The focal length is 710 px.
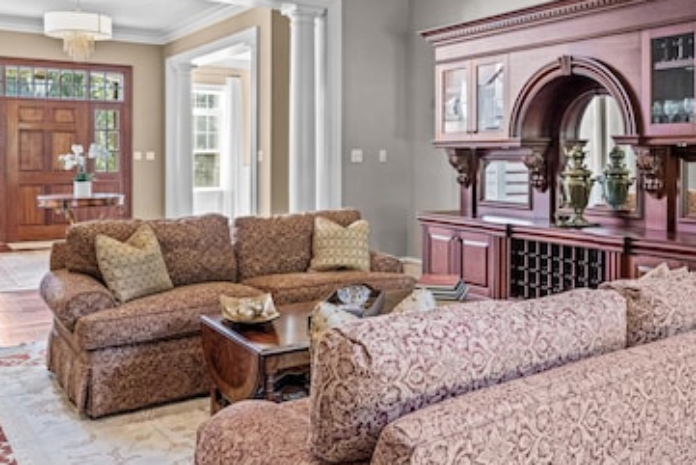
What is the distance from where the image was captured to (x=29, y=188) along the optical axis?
9505 millimetres

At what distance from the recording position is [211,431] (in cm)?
182

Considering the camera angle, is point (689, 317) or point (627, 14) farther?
point (627, 14)

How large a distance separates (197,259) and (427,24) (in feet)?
10.8

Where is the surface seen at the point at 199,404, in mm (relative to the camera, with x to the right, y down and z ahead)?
(-709, 819, 3549)

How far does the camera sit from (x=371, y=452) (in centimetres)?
146

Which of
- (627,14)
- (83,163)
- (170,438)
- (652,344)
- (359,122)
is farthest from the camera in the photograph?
(83,163)

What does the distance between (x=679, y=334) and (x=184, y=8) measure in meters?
7.47

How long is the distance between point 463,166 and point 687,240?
210 cm

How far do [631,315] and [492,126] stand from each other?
3.35 m

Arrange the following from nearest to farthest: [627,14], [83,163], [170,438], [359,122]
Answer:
[170,438], [627,14], [359,122], [83,163]

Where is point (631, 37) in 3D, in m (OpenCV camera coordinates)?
(1.68, -1.15, 4.02)

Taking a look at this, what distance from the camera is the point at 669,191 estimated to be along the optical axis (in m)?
4.05

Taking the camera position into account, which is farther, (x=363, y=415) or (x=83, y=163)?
(x=83, y=163)

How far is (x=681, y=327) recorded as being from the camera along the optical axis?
1.86 meters

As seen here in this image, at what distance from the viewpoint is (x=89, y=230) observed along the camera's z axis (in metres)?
4.04

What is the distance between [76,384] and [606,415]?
2.66 m

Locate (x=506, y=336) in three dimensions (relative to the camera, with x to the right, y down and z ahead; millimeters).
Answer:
(346, 225, 1550)

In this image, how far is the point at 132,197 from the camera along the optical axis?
999cm

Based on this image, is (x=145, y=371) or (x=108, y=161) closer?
(x=145, y=371)

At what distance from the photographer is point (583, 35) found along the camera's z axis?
4279mm

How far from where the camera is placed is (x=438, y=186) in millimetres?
6243

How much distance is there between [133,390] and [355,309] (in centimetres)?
114
